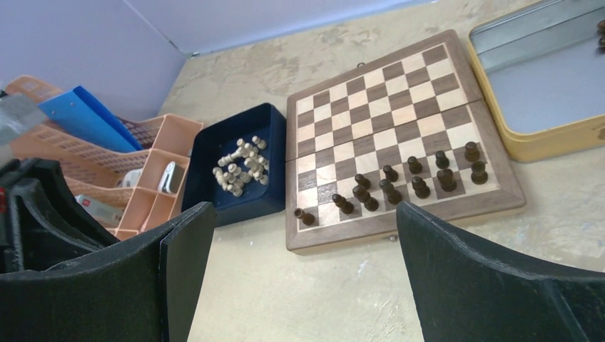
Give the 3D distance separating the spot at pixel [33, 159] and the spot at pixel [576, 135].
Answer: 50.3 cm
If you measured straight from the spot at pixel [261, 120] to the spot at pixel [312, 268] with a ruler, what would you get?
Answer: 29.3 cm
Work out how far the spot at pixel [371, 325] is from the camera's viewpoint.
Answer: 35.6 cm
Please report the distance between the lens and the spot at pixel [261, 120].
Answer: 57.7 cm
